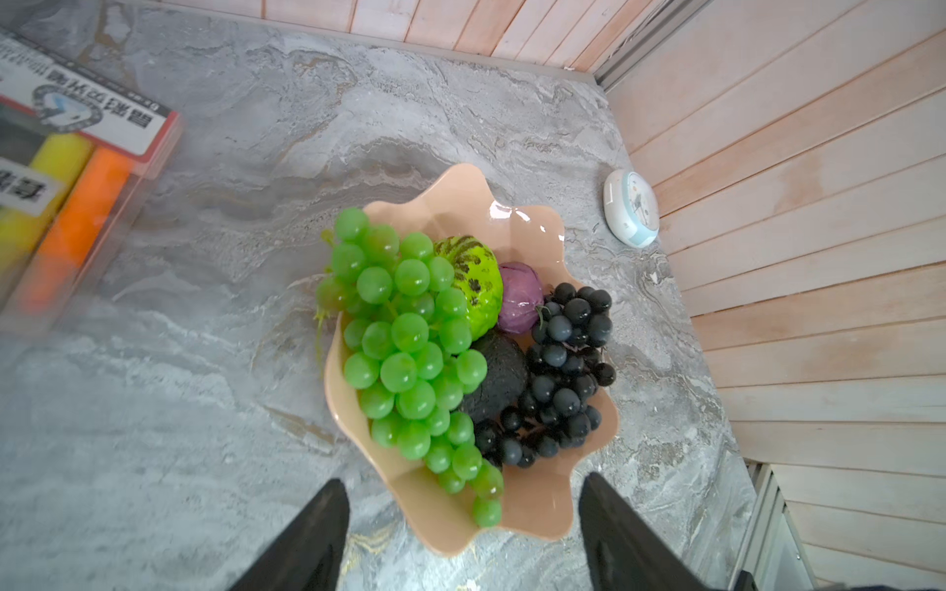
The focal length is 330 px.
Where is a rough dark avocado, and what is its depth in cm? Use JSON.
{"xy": [498, 377], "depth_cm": 23.7}
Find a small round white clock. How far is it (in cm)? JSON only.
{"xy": [629, 208], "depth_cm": 45.0}
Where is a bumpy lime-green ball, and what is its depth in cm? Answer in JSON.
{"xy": [474, 277], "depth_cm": 21.5}
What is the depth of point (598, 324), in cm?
24.7
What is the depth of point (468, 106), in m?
0.37
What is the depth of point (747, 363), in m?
0.59
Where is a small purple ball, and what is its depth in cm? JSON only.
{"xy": [521, 296], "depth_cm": 26.2}
